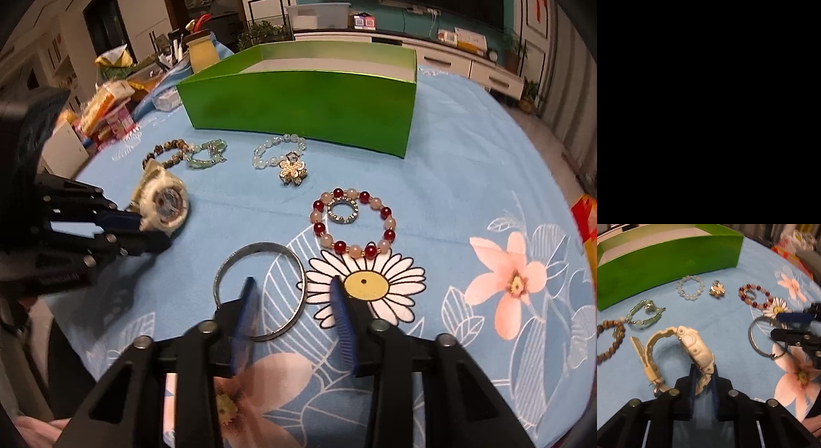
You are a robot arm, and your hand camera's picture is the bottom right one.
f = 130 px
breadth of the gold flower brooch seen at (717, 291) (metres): 0.023
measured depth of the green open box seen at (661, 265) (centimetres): 16.0
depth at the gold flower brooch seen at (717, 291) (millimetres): 175
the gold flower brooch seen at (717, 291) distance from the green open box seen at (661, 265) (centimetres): 9.1
